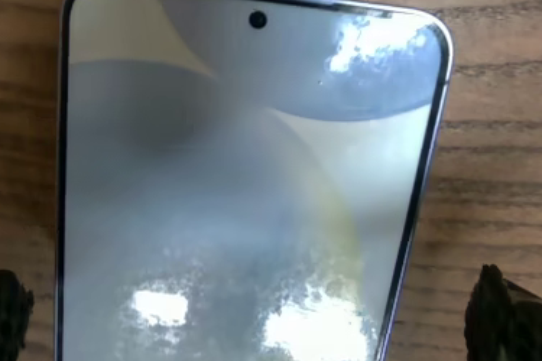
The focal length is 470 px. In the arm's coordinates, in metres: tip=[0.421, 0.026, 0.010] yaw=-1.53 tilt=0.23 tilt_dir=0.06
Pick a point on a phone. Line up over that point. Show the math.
Phone: at (246, 174)
Spot straight below the gripper: (250, 254)
Error right in the picture: about -0.001 m
Error up in the picture: about 0.020 m
Picture right, in the arm's axes = (cos(yaw), sin(yaw)) = (cos(-1.53), sin(-1.53)) = (0.041, -0.999)
Picture up, in the arm's axes = (-sin(yaw), cos(yaw)) = (0.999, 0.041)
Move = error right * picture right + error up * picture up = -0.001 * (0.041, -0.999) + 0.020 * (0.999, 0.041) = (0.020, 0.002) m
Target = tip + move = (0.421, 0.026) + (0.020, 0.002) = (0.441, 0.028) m
Distance to move = sqrt(0.020^2 + 0.002^2) = 0.02010 m
Lined up already (within 0.02 m)? 0.02010 >= 0.02, so no
